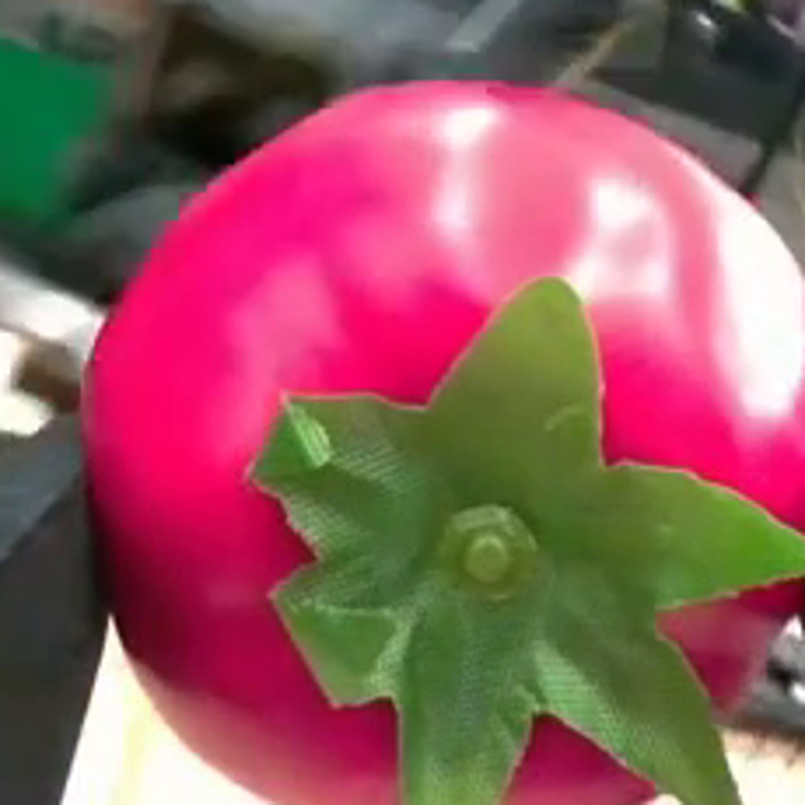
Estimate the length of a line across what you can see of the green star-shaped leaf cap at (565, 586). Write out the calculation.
Real size ≈ 3.3 cm
Edge pixels: (340, 706), (739, 494)
Apparent size = √((739 - 340)² + (706 - 494)²) = 452 px
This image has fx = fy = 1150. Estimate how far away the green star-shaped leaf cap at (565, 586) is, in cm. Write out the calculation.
Depth = focal length · real size / apparent size = 1150 · 3.3 / 452 = 8.4 cm
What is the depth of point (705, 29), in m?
4.535
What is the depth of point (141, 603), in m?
0.092
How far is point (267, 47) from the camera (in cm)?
21.1
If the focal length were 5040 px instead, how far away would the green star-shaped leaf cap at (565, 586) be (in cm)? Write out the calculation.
Depth = focal length · real size / apparent size = 5040 · 3.3 / 452 = 36.8 cm
